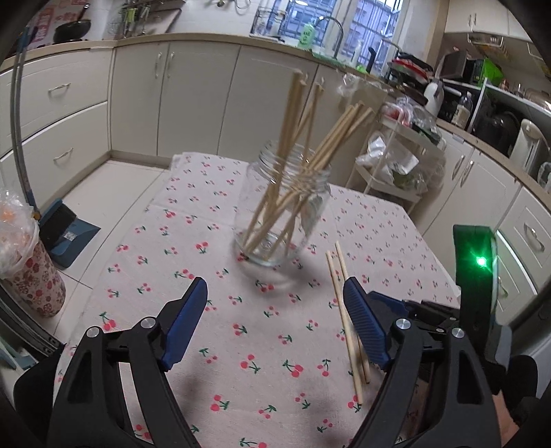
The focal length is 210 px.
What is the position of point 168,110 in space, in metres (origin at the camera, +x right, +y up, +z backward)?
(-0.551, 0.598, -0.900)

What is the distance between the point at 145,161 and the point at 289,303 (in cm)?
127.9

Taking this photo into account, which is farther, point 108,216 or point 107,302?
point 108,216

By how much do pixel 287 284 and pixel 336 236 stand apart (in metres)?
0.128

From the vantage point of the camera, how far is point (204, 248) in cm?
22.4

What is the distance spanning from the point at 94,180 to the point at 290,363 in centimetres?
129.7

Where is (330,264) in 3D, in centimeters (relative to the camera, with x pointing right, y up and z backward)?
(7.2, -5.0, -26.0)

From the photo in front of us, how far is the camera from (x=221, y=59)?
753mm

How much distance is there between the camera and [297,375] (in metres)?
0.143

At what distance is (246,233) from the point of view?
216 millimetres

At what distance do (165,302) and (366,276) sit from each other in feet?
0.785

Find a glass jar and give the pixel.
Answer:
[283,210]

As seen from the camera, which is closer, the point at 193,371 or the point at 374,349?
the point at 374,349

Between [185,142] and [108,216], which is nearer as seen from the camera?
[108,216]

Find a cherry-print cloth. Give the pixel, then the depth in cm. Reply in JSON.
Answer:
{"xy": [229, 319], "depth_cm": 17.0}

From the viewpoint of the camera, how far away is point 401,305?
177 mm

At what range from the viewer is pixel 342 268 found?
26.0 cm

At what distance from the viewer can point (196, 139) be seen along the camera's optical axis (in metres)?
1.018

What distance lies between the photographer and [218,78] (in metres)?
0.813
